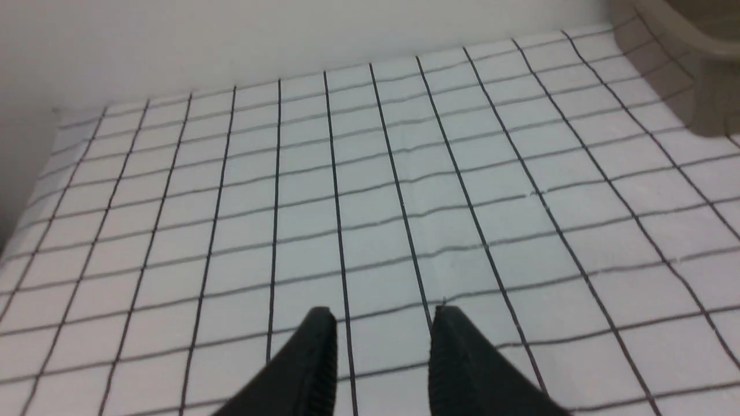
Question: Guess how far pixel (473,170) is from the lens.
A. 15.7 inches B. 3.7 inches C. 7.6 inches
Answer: A

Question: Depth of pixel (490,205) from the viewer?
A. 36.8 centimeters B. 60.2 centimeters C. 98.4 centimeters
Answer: A

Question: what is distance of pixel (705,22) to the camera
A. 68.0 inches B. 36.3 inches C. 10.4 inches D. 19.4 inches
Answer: D

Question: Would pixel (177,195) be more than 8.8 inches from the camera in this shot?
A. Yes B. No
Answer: A

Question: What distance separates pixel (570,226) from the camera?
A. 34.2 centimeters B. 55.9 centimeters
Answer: A

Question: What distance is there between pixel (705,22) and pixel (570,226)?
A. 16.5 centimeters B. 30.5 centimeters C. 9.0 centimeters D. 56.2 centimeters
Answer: B

